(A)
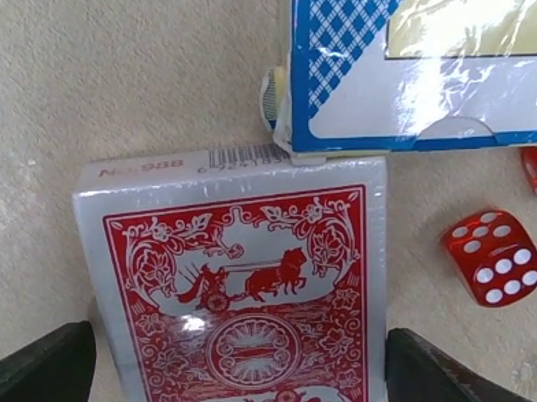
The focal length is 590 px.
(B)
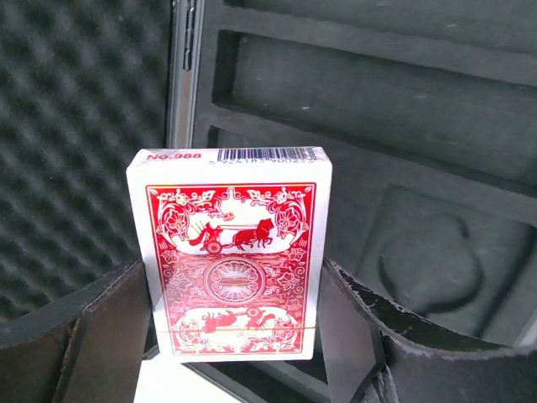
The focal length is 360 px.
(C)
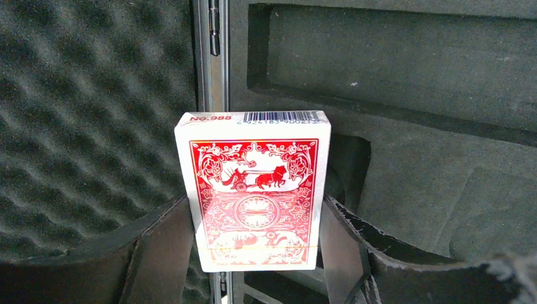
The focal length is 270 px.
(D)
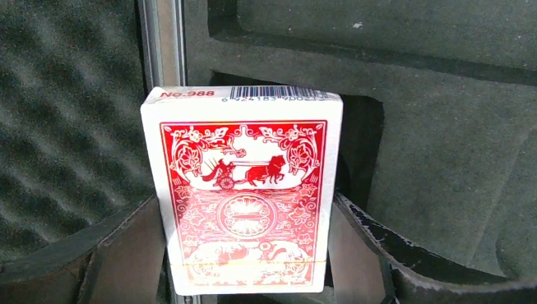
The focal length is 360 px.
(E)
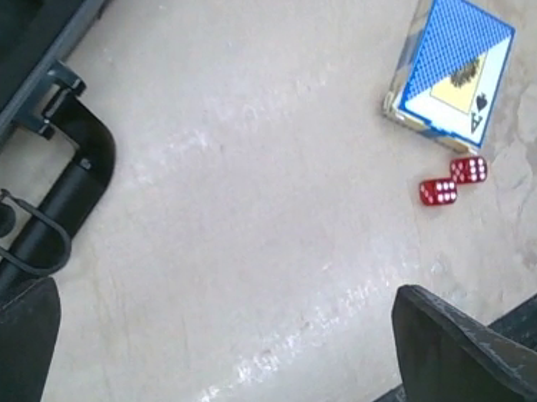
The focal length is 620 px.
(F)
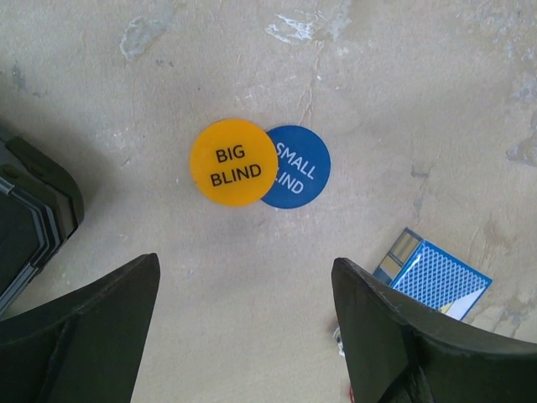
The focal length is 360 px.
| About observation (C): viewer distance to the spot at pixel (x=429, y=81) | 122 mm |
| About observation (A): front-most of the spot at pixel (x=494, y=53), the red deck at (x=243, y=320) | the spot at pixel (x=494, y=53) |
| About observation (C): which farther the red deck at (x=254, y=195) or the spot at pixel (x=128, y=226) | the red deck at (x=254, y=195) |
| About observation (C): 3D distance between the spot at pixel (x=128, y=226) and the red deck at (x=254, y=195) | 52 mm |
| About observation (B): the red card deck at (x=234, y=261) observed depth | 127 mm |
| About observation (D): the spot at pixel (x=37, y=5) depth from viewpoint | 123 mm |
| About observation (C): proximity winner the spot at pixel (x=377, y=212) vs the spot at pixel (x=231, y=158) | the spot at pixel (x=231, y=158) |
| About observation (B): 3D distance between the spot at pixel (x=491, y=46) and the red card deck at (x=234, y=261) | 144 mm |
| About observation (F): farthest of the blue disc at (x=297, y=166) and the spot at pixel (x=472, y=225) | the spot at pixel (x=472, y=225) |
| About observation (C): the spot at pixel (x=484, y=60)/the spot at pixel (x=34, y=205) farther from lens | the spot at pixel (x=34, y=205) |
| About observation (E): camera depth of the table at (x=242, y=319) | 369 mm |
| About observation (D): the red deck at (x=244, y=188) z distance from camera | 124 mm |
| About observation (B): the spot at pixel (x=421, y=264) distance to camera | 193 mm |
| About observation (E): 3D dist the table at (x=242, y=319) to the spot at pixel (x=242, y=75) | 147 mm |
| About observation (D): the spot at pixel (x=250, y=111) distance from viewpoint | 109 mm |
